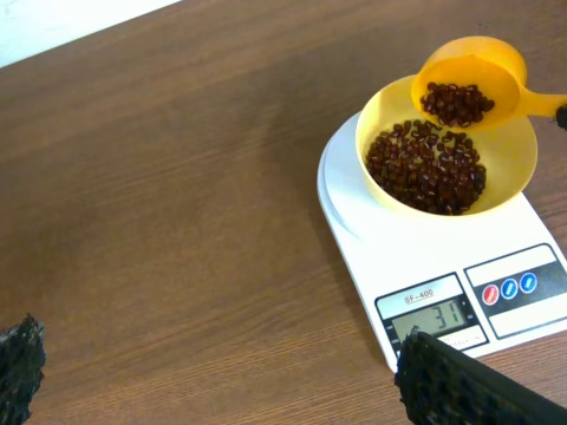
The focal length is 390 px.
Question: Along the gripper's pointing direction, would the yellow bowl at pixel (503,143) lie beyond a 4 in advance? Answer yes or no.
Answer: Yes.

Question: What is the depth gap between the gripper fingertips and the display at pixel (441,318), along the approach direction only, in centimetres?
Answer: 15.6 cm.

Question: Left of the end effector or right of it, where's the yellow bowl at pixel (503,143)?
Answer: Right.

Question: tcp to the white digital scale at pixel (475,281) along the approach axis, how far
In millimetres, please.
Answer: 171 mm.

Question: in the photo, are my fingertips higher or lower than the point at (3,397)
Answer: Higher.

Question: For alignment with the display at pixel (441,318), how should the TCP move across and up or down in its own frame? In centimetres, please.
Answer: 16.4 cm right, then 12.8 cm down.

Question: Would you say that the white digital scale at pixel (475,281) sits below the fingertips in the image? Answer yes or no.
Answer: No.

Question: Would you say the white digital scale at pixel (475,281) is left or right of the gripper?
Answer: Right.

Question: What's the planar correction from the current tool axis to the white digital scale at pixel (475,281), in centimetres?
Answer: 19.3 cm right, then 10.5 cm down.

